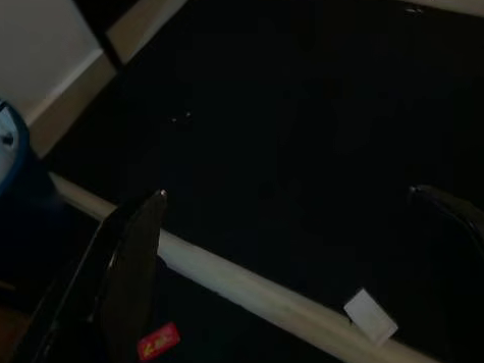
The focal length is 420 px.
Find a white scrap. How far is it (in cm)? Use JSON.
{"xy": [371, 313], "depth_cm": 74.7}
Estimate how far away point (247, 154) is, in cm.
98.6
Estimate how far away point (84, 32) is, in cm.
107.8
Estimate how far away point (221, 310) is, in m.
0.80
